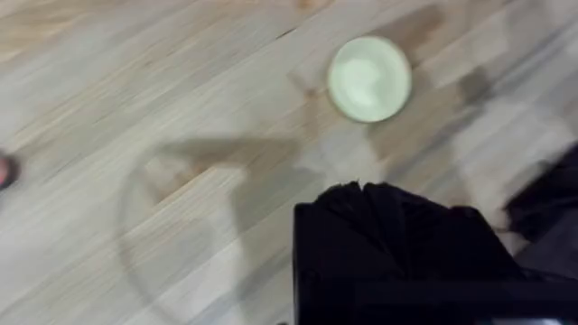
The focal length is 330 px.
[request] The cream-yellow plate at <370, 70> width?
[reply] 0.118 m.
